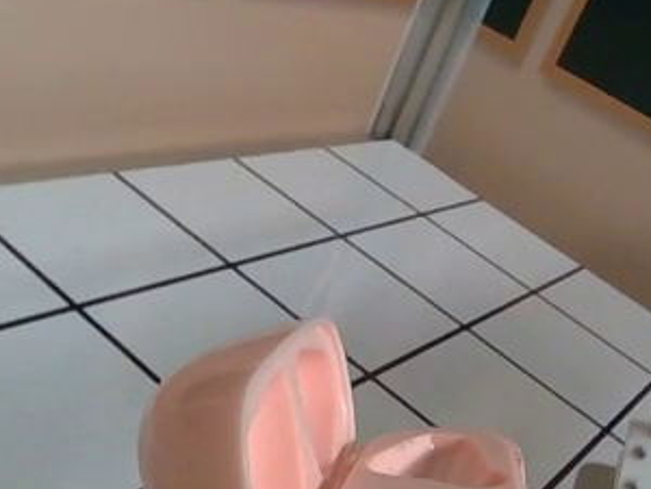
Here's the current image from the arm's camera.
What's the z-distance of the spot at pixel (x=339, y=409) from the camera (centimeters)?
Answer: 9.9
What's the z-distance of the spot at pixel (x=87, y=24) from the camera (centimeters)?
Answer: 50.1
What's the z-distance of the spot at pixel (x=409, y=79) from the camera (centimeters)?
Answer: 77.0
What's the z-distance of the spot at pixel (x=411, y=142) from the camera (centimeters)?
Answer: 79.4
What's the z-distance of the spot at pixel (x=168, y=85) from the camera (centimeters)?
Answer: 57.3
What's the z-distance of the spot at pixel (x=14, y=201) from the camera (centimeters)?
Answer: 44.5
